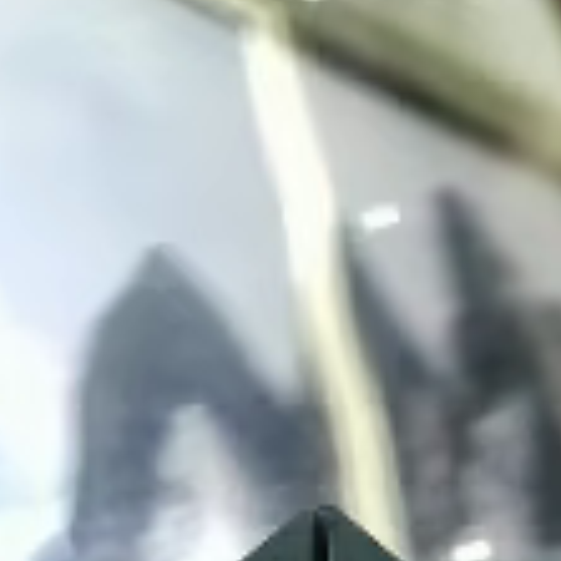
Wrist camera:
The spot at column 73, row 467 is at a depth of 0.54m.
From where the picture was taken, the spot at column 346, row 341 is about 0.73m away.
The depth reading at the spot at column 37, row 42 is 0.71m.
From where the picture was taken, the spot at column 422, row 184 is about 0.92m away.
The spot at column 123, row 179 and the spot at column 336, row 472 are 0.20m apart.
